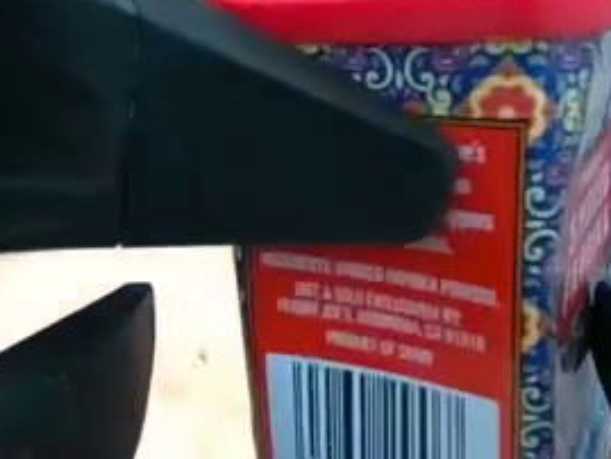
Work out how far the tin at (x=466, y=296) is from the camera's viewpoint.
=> 8.7 cm
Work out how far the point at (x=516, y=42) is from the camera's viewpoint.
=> 7.4 cm
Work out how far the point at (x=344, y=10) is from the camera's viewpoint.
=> 8.0 cm
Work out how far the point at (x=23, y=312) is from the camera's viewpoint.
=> 43.8 cm
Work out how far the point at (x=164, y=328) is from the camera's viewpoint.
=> 44.5 cm
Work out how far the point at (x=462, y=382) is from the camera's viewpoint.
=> 9.1 cm
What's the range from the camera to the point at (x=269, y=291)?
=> 9.9 cm
